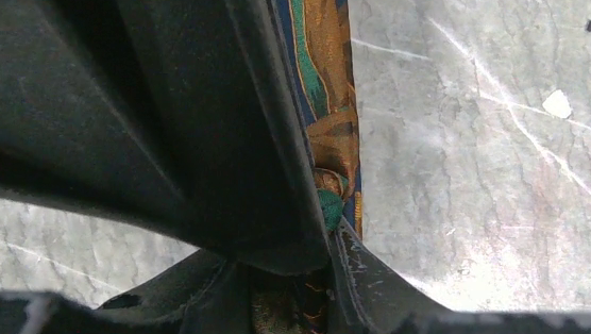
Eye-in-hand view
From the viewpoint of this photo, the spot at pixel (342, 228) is 12.0 centimetres away.
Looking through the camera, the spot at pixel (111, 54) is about 6.1 centimetres away.
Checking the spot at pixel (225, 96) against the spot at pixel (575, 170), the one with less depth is the spot at pixel (225, 96).
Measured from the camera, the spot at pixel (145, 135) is 7.1 centimetres away.
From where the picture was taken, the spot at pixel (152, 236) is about 17.1 centimetres away.
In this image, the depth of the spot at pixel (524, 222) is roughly 16.2 centimetres.
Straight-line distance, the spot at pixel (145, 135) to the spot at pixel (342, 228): 6.4 centimetres.
